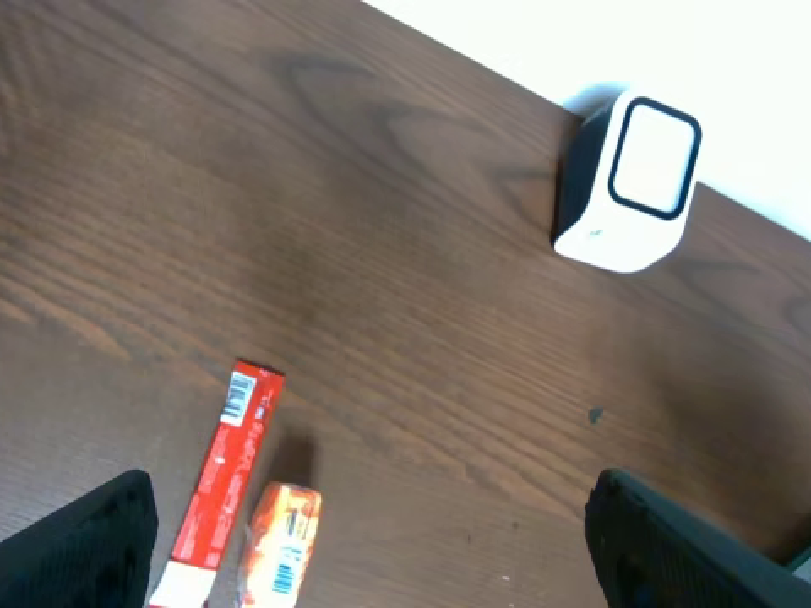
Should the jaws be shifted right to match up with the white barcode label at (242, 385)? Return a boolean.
false
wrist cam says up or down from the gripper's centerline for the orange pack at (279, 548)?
down
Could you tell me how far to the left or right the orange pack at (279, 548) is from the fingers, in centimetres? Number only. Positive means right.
-5
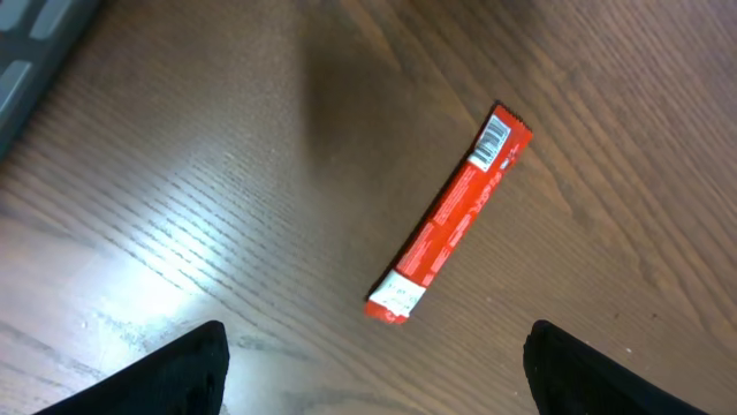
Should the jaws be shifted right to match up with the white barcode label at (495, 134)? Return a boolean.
true
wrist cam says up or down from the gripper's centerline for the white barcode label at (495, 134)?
up
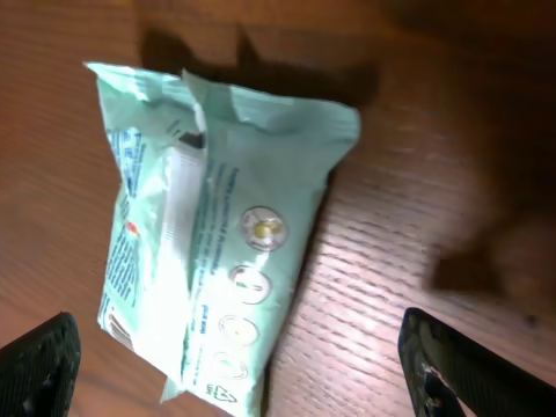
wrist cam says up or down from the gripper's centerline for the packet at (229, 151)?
up
